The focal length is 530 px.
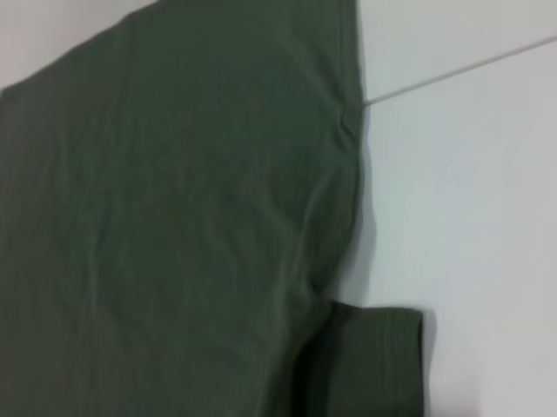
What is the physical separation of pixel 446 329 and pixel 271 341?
10.7 centimetres

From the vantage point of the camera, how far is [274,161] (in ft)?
1.31

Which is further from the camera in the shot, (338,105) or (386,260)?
(338,105)

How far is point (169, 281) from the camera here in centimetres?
40.2

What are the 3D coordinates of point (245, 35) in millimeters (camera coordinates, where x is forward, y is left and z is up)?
(493, 35, 163)

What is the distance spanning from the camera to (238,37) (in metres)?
0.50

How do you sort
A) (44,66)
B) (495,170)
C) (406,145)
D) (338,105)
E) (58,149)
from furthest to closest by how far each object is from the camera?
(44,66) > (58,149) > (338,105) > (406,145) > (495,170)

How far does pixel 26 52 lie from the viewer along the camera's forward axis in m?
0.75

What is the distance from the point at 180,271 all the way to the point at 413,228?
7.13 inches

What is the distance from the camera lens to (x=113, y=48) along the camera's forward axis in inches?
24.39

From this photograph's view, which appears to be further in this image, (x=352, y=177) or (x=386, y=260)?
(x=352, y=177)

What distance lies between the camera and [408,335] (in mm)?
285

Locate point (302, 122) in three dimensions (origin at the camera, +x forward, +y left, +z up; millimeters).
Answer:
(403, -14, 67)

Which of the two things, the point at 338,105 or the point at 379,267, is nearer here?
the point at 379,267

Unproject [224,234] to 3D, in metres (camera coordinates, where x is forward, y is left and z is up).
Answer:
(0.393, 0.044, -0.019)

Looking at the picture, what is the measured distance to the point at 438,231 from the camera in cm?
30.6

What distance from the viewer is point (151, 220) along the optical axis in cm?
44.5

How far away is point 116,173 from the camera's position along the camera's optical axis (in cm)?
50.4

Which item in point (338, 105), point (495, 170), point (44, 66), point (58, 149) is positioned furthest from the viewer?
point (44, 66)

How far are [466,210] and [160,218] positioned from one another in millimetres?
249

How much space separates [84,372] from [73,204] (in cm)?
18.0

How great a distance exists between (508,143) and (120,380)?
30.4 centimetres

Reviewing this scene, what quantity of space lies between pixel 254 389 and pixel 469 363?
12.7cm
